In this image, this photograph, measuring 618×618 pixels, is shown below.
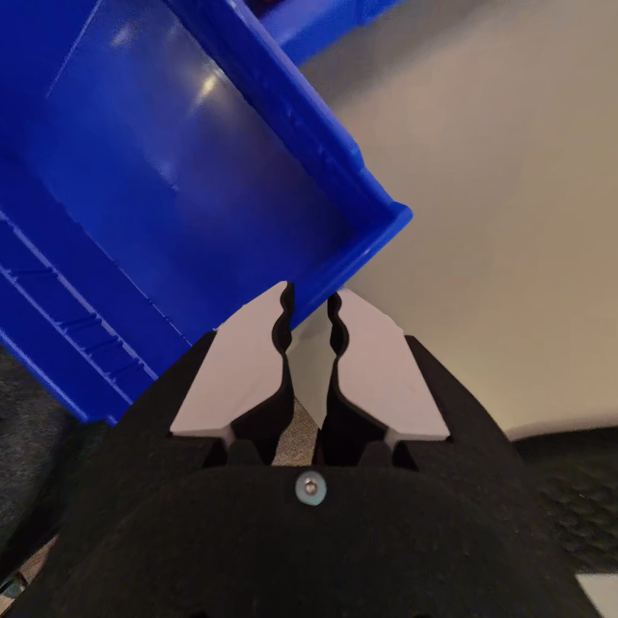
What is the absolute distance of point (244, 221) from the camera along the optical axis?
21.2cm

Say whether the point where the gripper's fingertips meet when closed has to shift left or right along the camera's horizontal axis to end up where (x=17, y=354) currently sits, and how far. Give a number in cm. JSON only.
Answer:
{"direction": "left", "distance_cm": 17.1}

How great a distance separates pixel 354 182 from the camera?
132 mm

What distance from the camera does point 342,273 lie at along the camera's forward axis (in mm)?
119

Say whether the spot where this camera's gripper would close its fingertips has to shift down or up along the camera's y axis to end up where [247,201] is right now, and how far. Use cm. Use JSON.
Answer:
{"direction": "up", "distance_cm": 7.6}

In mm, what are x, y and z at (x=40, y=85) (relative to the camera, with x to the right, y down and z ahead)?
(-212, -176, 205)

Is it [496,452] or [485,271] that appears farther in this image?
[485,271]

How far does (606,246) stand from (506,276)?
0.209 feet

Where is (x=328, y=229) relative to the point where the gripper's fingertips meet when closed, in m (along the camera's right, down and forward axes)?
(0.014, -0.051, 0.059)

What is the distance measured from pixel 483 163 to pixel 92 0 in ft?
0.999

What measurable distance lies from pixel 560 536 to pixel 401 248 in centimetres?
27.1

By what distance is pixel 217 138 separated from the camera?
0.201 meters

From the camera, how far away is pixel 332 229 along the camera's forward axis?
201 millimetres

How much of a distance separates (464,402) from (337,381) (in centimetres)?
3.5

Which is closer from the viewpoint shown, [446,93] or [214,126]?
[446,93]

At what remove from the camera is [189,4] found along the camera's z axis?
5.47 inches

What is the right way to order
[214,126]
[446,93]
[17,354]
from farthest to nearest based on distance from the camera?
[214,126] > [446,93] > [17,354]

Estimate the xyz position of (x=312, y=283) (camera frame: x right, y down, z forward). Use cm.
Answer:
(0.2, -1.5, 15.6)

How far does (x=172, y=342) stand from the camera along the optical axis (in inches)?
9.13

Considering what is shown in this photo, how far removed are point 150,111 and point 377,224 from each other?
20.5cm

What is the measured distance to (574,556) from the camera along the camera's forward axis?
0.703 feet

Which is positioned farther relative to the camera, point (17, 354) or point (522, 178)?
point (522, 178)

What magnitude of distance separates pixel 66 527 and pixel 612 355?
310 millimetres

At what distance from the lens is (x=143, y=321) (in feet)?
0.735

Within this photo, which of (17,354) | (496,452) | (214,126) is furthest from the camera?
(214,126)

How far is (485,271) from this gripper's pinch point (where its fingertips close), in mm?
146

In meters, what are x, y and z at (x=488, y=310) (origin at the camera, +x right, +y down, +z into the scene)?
(0.140, 0.001, 0.203)
